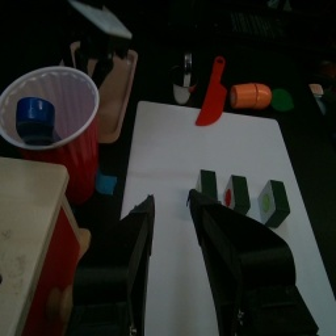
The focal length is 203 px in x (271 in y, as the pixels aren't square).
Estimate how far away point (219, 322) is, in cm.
9.9
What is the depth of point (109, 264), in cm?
7.2
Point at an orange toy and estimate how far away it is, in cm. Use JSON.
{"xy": [249, 94], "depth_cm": 37.2}
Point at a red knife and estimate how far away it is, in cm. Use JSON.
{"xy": [210, 92], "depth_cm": 40.5}
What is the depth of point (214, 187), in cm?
24.2
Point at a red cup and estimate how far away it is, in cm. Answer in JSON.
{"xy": [76, 163], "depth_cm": 21.2}
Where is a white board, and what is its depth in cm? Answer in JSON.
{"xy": [197, 144], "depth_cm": 33.8}
